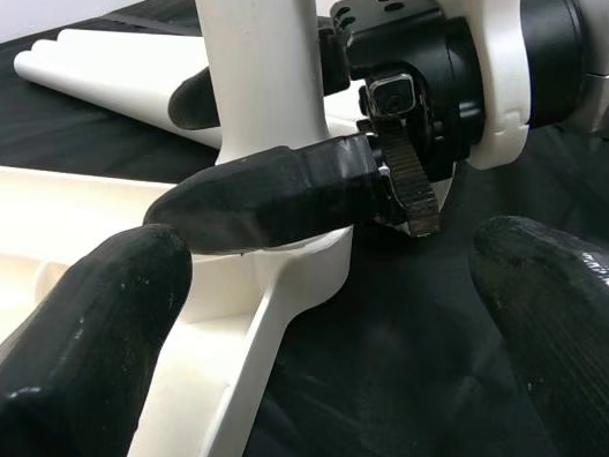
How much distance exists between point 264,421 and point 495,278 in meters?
0.101

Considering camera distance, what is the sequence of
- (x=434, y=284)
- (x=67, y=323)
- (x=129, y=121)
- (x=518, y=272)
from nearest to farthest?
(x=67, y=323) → (x=518, y=272) → (x=434, y=284) → (x=129, y=121)

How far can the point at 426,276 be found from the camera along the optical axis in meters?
0.206

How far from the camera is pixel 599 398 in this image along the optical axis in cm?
6.3

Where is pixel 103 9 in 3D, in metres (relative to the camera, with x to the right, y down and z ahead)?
(-0.249, -0.270, 0.556)

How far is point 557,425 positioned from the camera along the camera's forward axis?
7.1 centimetres

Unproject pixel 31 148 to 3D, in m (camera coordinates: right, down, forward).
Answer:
(-0.183, -0.054, 0.304)

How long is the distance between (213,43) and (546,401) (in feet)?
0.404

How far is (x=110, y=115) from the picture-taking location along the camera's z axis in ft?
1.101

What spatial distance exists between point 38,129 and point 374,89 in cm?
29.3

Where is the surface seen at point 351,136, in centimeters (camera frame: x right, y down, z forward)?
(1.2, -2.4, 12.1)

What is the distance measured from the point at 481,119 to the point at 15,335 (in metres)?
0.122

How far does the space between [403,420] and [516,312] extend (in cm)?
8.8

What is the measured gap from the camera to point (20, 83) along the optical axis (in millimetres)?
399

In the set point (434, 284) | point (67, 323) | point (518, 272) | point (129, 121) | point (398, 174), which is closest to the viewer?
point (67, 323)

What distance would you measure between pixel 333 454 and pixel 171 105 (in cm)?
15.1

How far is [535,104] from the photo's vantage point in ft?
0.439

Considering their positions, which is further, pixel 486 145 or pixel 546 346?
pixel 486 145

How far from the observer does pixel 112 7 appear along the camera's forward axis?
565mm

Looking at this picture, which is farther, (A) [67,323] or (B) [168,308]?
(B) [168,308]

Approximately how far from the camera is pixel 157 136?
0.305 metres

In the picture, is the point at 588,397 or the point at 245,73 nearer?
the point at 588,397

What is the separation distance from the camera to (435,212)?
11.6cm
